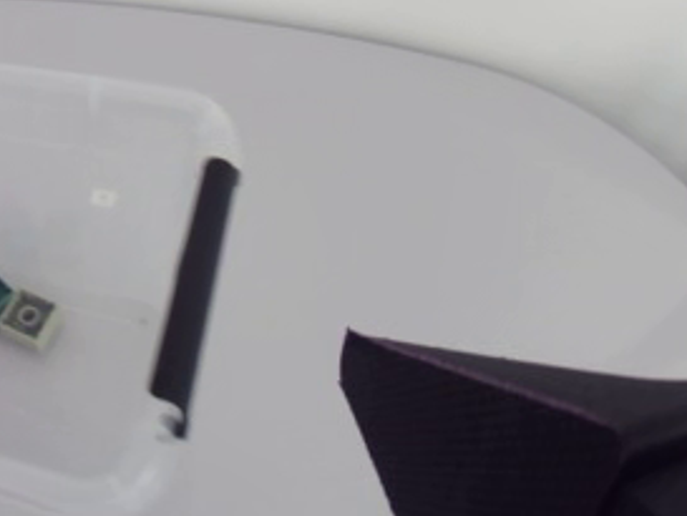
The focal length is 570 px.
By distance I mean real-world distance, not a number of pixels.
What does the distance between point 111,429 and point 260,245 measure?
176 millimetres

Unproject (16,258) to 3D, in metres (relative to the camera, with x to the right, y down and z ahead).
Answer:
(-0.234, 0.003, 0.365)

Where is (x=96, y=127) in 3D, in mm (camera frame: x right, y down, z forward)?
(-121, -65, 259)

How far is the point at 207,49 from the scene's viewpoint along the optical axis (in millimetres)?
537

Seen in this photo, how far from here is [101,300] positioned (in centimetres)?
37.1

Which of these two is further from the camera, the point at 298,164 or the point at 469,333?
the point at 298,164

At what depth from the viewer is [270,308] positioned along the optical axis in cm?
40.5

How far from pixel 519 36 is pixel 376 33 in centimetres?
17.3

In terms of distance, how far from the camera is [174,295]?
19.5cm

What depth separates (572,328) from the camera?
1.538 ft

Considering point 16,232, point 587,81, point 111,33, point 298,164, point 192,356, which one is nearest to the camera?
point 192,356

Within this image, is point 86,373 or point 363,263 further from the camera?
point 363,263

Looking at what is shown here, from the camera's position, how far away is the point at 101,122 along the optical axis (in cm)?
25.7

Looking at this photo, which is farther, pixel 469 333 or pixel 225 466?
pixel 469 333

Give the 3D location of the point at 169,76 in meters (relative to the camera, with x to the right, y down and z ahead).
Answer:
(-0.159, -0.172, 0.502)

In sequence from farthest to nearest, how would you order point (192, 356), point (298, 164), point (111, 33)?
1. point (111, 33)
2. point (298, 164)
3. point (192, 356)

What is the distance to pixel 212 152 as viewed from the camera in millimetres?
240

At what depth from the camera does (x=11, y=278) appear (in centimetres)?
35.7

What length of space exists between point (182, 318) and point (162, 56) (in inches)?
16.14

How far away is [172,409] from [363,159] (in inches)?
14.31

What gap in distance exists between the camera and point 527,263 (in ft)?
1.619

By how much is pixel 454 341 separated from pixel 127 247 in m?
0.256

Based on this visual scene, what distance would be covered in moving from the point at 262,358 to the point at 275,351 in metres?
0.011
